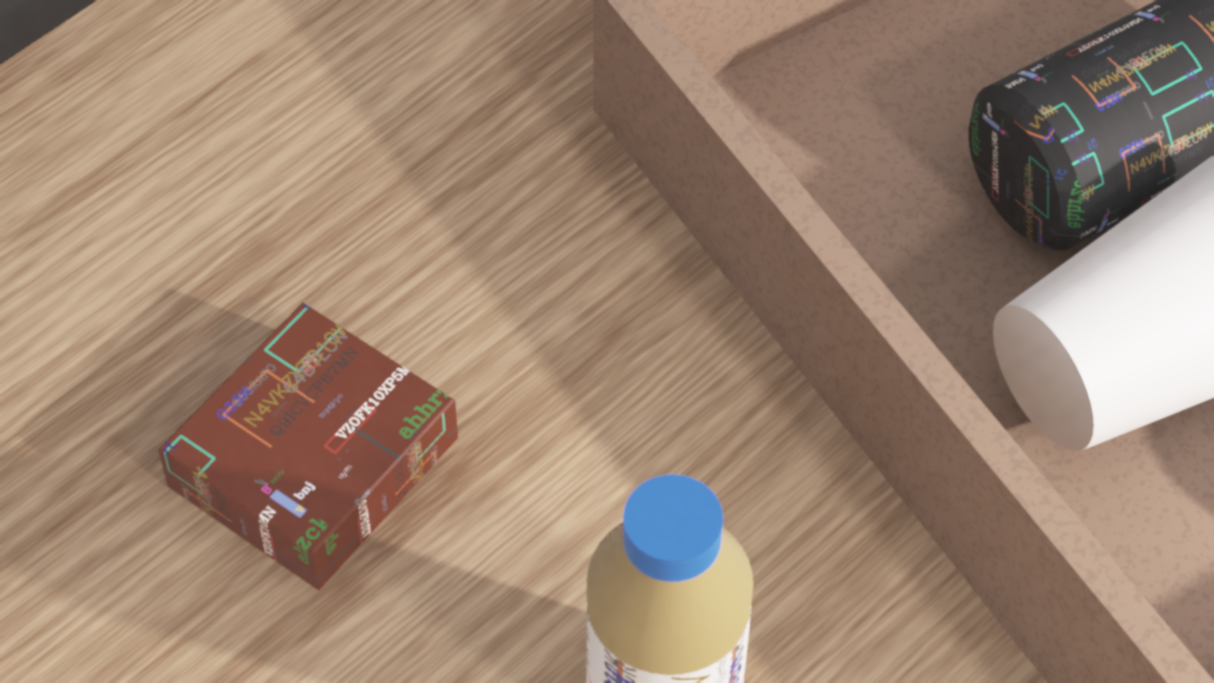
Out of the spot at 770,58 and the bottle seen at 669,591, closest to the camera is the bottle seen at 669,591.
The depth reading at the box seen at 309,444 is 93.6 centimetres.
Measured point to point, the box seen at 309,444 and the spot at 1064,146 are 29.1 centimetres apart.
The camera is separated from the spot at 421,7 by 108.5 centimetres.
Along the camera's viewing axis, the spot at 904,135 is 104.5 centimetres out.
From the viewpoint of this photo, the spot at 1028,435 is 96.8 centimetres away.
